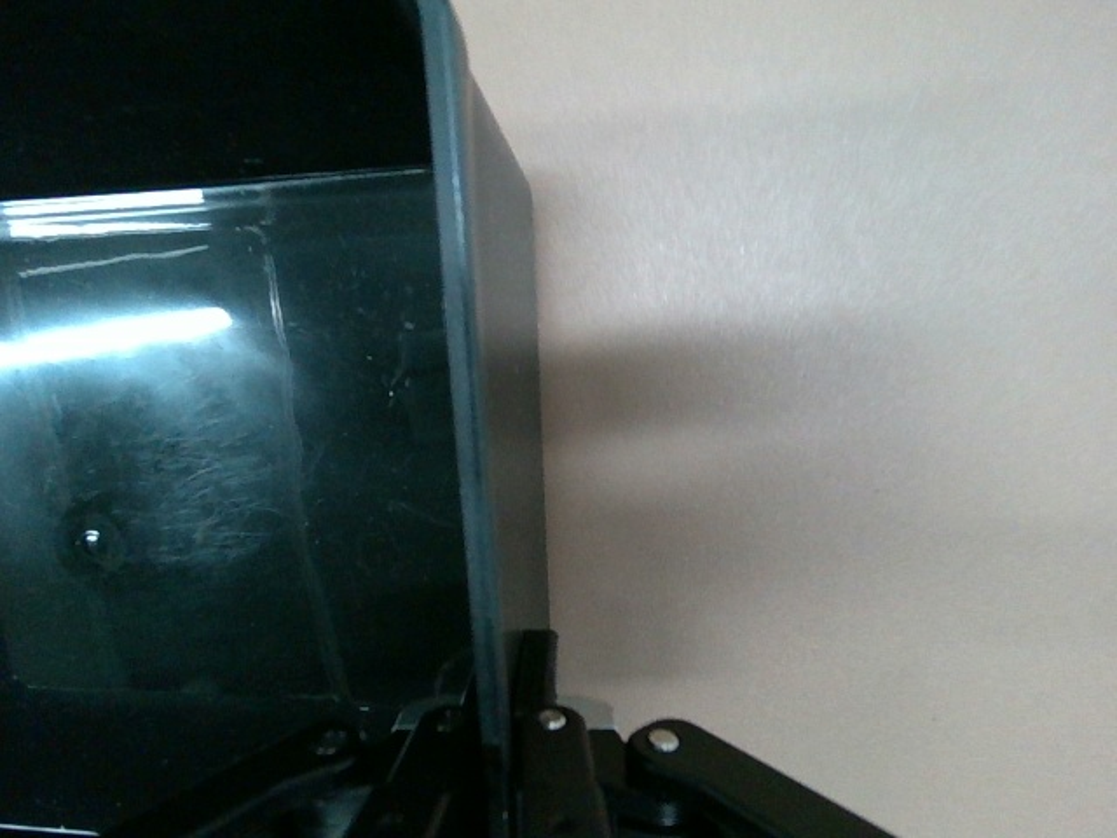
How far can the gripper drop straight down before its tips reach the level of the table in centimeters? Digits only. 5.9
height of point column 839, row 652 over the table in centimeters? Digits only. 0.0
